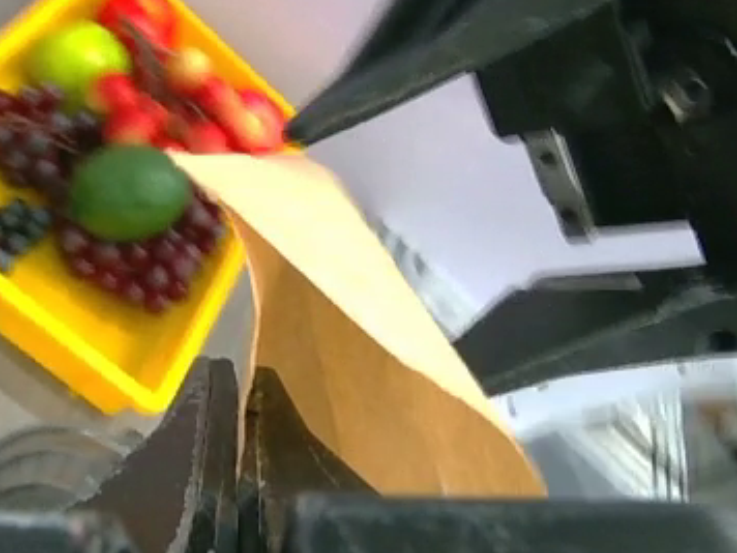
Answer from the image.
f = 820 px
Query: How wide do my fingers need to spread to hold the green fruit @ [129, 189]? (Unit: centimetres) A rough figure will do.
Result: around 8 cm
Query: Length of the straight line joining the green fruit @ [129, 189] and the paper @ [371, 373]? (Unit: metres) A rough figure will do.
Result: around 0.43 m
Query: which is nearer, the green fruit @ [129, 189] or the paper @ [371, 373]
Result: the paper
